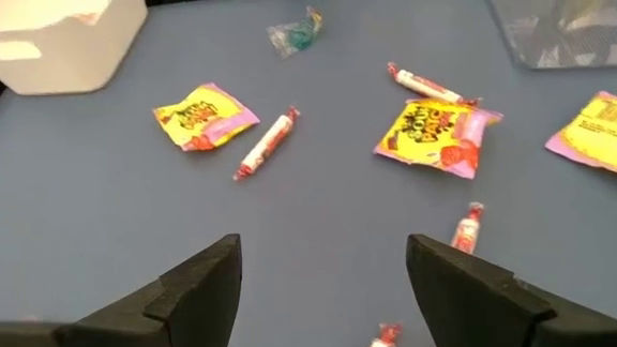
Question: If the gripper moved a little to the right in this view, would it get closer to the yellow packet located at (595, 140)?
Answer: yes

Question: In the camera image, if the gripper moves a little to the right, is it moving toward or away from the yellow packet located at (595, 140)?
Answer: toward

